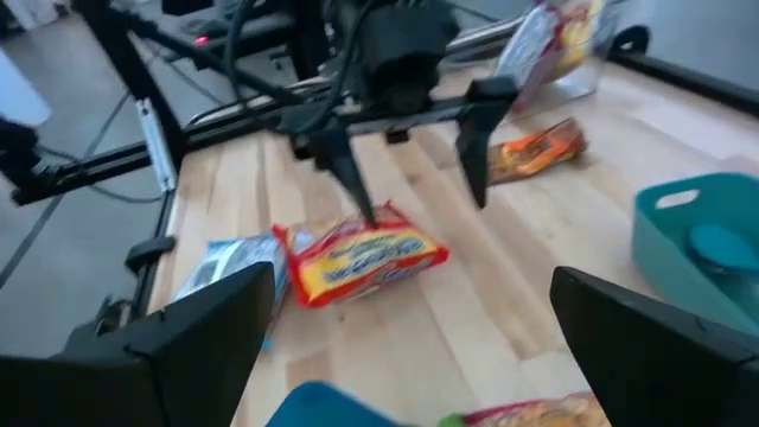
left/right shift for the red-and-yellow packet located at <362, 261> ... left: 2.6 cm
